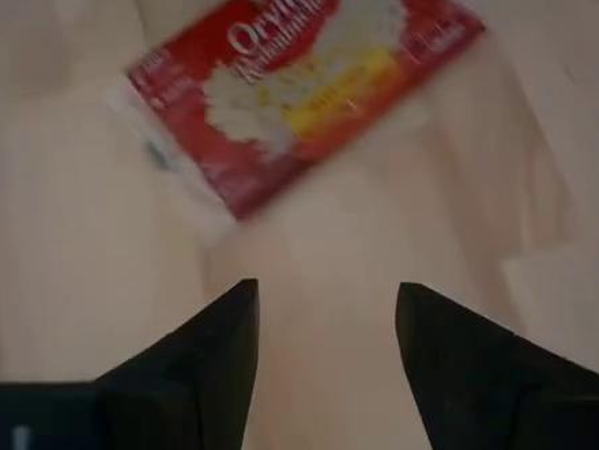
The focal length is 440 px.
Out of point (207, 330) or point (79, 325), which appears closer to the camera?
point (207, 330)

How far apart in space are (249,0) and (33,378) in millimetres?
230

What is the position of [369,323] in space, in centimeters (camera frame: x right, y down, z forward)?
(3.4, 4.8, 21.4)

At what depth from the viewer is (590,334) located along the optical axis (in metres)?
0.21

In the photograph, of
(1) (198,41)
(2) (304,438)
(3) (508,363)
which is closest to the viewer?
(3) (508,363)

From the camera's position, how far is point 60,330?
223 millimetres

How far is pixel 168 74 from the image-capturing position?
0.785 ft

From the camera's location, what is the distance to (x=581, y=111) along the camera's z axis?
229 millimetres

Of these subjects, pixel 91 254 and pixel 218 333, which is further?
pixel 91 254

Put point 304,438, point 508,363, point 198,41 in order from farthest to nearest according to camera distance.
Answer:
point 198,41 → point 304,438 → point 508,363

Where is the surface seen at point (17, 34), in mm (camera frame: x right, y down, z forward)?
(-170, -115, 262)

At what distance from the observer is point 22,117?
25.0 centimetres

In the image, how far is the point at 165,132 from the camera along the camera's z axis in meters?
0.24

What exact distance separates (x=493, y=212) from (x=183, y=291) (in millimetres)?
161

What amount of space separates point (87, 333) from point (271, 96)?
154mm

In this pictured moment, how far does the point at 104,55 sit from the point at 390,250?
0.647 feet

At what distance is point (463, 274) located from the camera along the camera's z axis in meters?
0.21

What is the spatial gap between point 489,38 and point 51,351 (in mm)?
284

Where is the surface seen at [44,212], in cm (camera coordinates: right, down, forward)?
(-13.9, -0.7, 23.7)

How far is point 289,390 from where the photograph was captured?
211 mm

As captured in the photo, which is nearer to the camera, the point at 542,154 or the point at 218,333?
the point at 218,333

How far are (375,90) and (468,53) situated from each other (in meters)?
0.06

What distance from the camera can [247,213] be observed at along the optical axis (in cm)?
22.9
